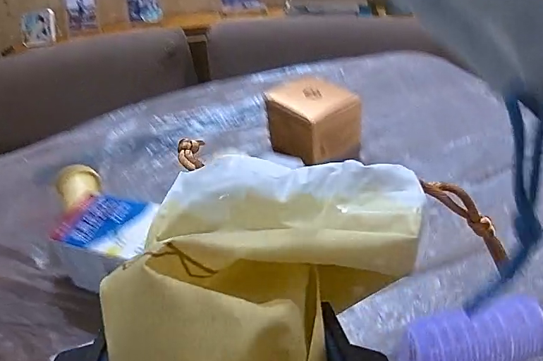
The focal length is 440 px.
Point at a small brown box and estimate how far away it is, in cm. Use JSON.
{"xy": [314, 119], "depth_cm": 30.3}
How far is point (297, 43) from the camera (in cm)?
105.6
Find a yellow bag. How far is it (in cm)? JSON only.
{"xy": [223, 358], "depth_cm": 8.9}
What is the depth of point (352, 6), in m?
1.09
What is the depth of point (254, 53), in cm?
109.8
